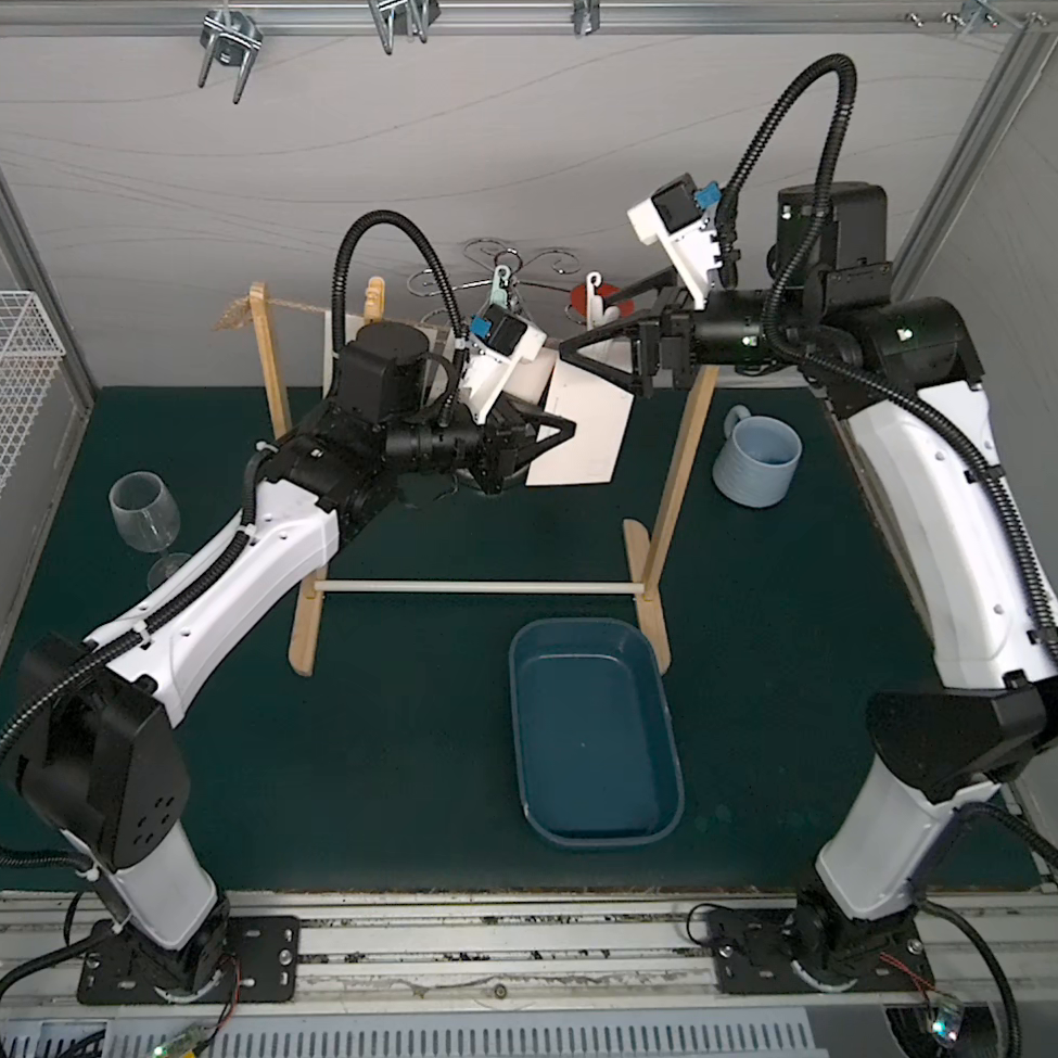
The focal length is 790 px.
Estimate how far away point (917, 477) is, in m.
0.481
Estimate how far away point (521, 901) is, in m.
0.803
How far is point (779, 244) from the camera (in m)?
0.552
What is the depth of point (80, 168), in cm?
97.4
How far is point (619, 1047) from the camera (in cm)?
71.0
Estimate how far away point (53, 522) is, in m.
1.063
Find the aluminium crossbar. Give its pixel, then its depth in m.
(989, 8), 0.783 m
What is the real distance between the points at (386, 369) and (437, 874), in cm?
52.6
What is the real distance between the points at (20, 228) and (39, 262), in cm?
5.7
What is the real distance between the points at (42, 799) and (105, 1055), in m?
0.407
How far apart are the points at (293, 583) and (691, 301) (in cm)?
35.6
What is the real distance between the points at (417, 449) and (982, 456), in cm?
38.3
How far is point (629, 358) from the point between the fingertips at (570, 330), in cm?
8.7
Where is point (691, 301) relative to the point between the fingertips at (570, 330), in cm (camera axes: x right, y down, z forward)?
7.7, -0.8, -7.8
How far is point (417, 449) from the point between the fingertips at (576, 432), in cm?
16.0
